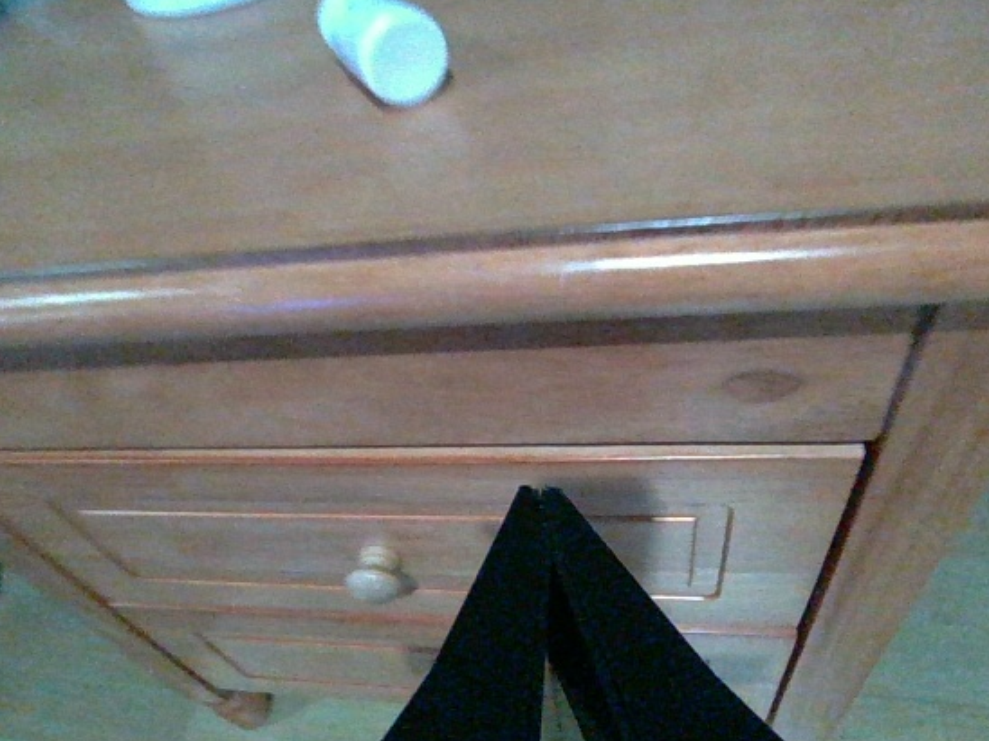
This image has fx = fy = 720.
If the camera pans left, does the drawer near <722, 529> leave the frame earlier or later than whatever is at the centre right now?

earlier

Between saying the drawer near <722, 529> is on the photo's right and saying it is on the photo's left, which is the mistake, the second or the first?

the second

